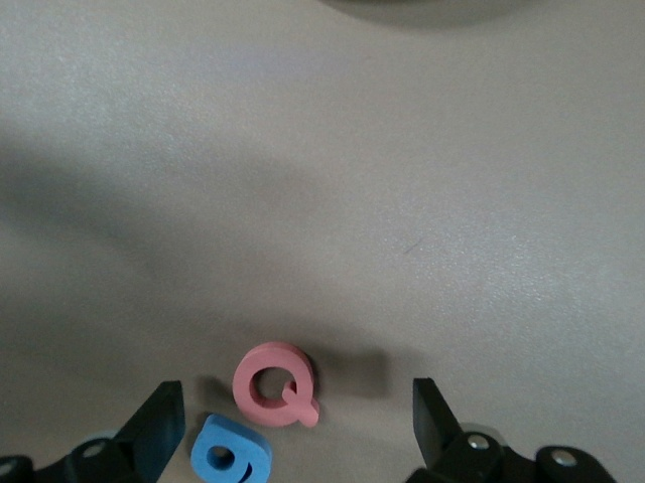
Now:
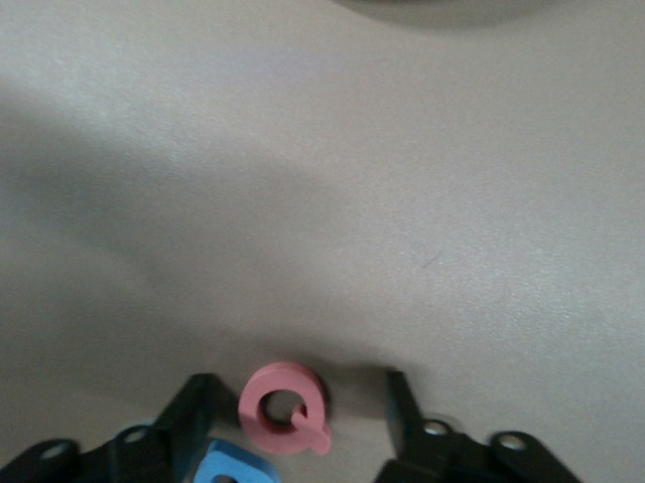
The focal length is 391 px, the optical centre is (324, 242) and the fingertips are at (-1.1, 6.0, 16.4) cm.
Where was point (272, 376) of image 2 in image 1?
[264, 355]
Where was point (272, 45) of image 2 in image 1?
[263, 44]
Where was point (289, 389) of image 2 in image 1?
[280, 366]
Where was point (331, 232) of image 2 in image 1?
[318, 221]
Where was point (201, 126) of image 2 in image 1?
[195, 120]
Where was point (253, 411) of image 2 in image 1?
[246, 386]
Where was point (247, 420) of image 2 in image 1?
[240, 394]
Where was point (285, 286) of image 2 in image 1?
[276, 271]
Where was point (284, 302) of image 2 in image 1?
[275, 286]
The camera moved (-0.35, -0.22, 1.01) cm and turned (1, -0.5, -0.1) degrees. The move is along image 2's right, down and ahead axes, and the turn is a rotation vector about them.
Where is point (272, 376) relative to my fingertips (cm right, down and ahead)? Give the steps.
In image 1: (264, 355)
Lens distortion: small
With the camera's turn undone = (264, 355) rotated by (-1, 0.5, 0.1) degrees = (267, 362)
Shift in y = 362 - 376 = -14 px
Pixels from centre = 362 - 242 = 120 px
Depth = (focal length · move down - pixels from centre · move ahead) / shift = (391 · (-0.22) - 120 · 1.01) / (-14) = (-86.02 - 121.2) / (-14) = -207.22 / (-14) = 14.8 cm
Right of the camera = (x - centre x) · depth / focal length = (272 - 324) · 14.8 / 391 = -2.0 cm
Down from the camera = (y - centre y) · depth / focal length = (376 - 242) · 14.8 / 391 = 5.1 cm
Offset = (right, down, depth) - fingertips = (-2.0, 5.1, 14.8) - (-1.1, 6.0, 16.4) = (-0.9, -0.9, -1.6) cm
Between the fingers? maybe
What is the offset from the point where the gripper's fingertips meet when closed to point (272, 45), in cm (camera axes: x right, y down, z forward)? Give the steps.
In image 1: (263, 44)
Lens distortion: small
With the camera's turn undone = (263, 44) rotated by (-1, 0.5, 0.1) degrees = (267, 53)
Shift in y = 53 - 45 = 8 px, too small to triangulate
Estimated depth ≈ 14.9 cm
Right of the camera = (x - centre x) · depth / focal length = (272 - 324) · 14.9 / 391 = -2.0 cm
Down from the camera = (y - centre y) · depth / focal length = (45 - 242) · 14.9 / 391 = -7.5 cm
Offset = (right, down, depth) - fingertips = (-2.0, -7.5, 14.9) - (-1.1, 6.0, 16.4) = (-0.9, -13.5, -1.5) cm
Between the fingers? no
